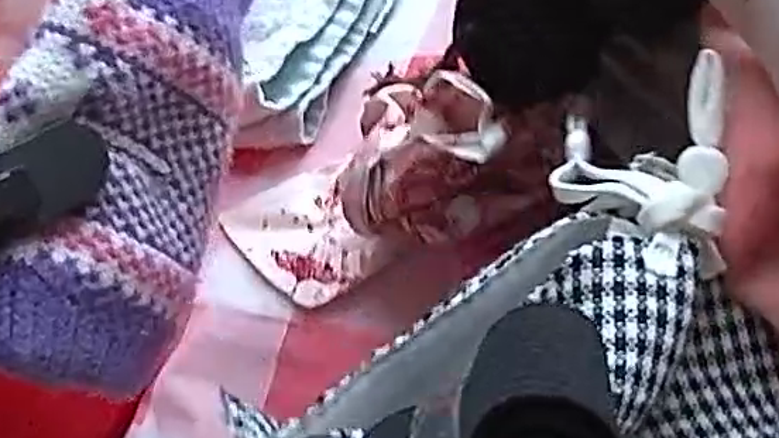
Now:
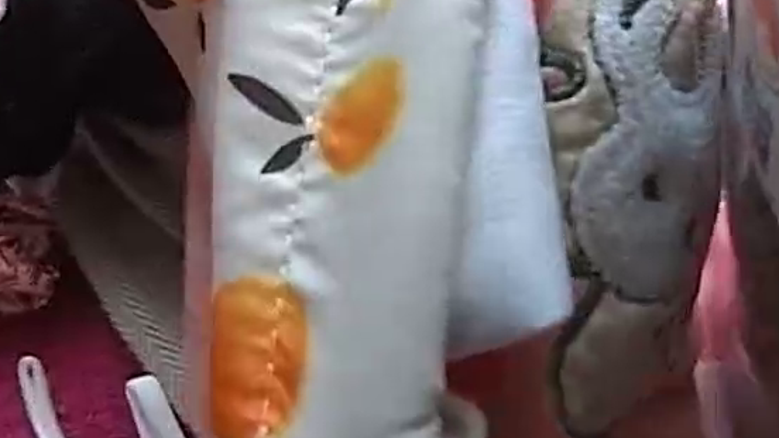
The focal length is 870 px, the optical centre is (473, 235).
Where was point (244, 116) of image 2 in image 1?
out of view
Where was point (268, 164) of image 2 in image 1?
out of view
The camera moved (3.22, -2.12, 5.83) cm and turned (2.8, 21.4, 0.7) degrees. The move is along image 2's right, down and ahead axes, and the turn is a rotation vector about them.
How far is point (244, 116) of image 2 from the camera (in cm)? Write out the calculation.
Same point in image 1: out of view, so can't triangulate
Depth ≈ 9.4 cm
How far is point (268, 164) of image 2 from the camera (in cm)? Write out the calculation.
Same point in image 1: out of view, so can't triangulate
Depth ≈ 9.3 cm
